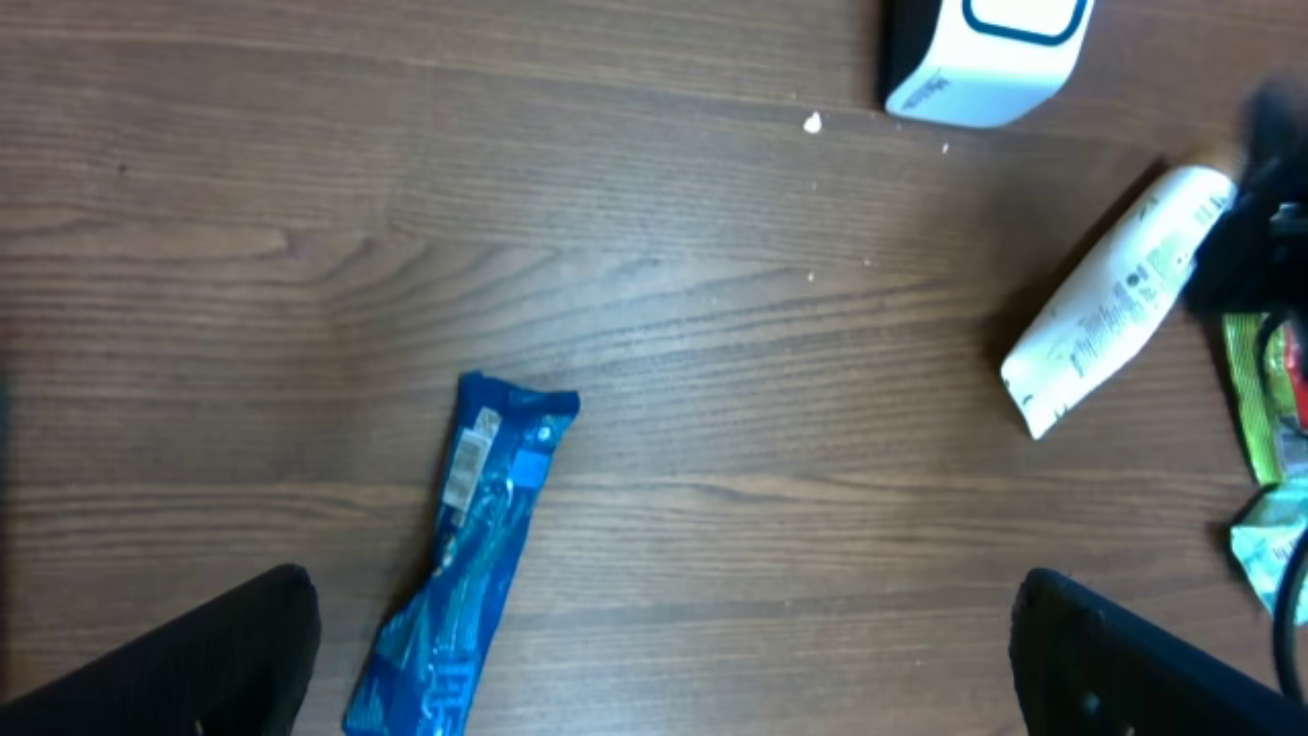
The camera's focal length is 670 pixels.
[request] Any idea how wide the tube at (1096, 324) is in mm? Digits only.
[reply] 55
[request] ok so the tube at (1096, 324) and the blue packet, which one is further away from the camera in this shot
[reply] tube
